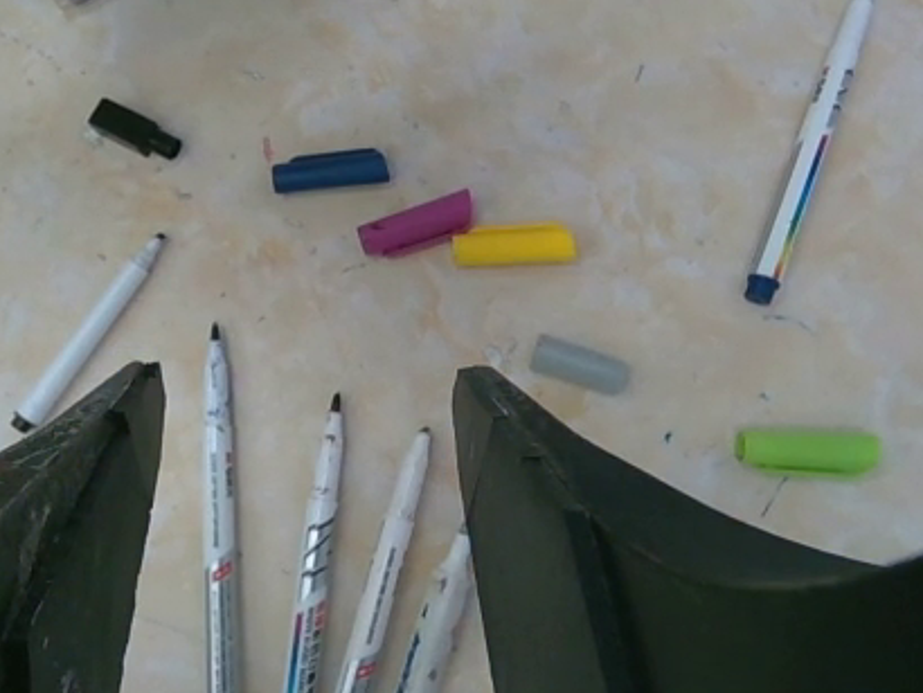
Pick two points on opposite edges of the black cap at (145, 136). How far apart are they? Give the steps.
Physical size ≈ 3.4 cm
Edge pixels: (95, 111), (176, 152)
Apparent size = √((176 - 95)² + (152 - 111)²) = 91 px
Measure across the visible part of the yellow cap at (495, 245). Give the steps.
Physical size ≈ 4.1 cm
Edge pixels: (453, 248), (572, 241)
Apparent size = √((572 - 453)² + (248 - 241)²) = 119 px
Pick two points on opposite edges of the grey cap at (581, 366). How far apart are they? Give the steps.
Physical size ≈ 3.2 cm
Edge pixels: (534, 351), (628, 382)
Apparent size = √((628 - 534)² + (382 - 351)²) = 99 px
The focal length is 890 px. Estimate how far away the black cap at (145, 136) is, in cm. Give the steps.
Distance from the camera = focal length · physical size / apparent size = 890 · 3.4 / 91 = 33.3 cm
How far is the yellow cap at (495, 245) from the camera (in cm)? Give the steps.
Distance from the camera = focal length · physical size / apparent size = 890 · 4.1 / 119 = 30.7 cm
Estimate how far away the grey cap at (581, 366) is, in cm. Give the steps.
Distance from the camera = focal length · physical size / apparent size = 890 · 3.2 / 99 = 28.8 cm
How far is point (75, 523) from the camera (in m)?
0.10
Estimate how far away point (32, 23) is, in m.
0.35
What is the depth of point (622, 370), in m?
0.29
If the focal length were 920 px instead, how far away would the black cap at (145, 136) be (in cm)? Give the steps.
Distance from the camera = focal length · physical size / apparent size = 920 · 3.4 / 91 = 34.4 cm
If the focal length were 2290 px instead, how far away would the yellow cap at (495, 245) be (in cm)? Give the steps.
Distance from the camera = focal length · physical size / apparent size = 2290 · 4.1 / 119 = 78.9 cm
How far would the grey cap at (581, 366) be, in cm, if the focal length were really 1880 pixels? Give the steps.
Distance from the camera = focal length · physical size / apparent size = 1880 · 3.2 / 99 = 60.8 cm
